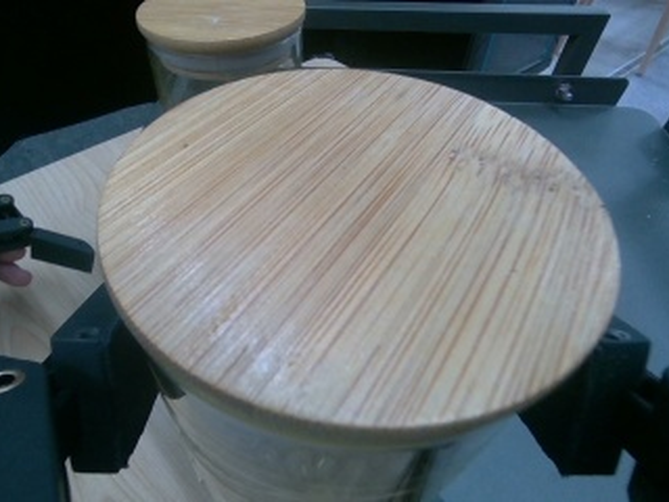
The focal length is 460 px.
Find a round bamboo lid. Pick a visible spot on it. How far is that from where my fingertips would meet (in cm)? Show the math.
Where the fingertips would meet: pixel (321, 277), depth ≈ 11.2 cm
Round bamboo lid: pixel (356, 239), depth ≈ 6.3 cm
Forward = object depth − fingertip depth = 6.3 − 11.2 = -4.9 cm
Right of the fingertips ≈ 0.1 cm
Down from the fingertips ≈ -0.8 cm
Total distance = √(forward² + right² + down²) = √((-4.9)² + 0.1² + (-0.8)²) = 5.0 cm
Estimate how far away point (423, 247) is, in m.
0.062
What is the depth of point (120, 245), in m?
0.062
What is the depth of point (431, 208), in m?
0.067
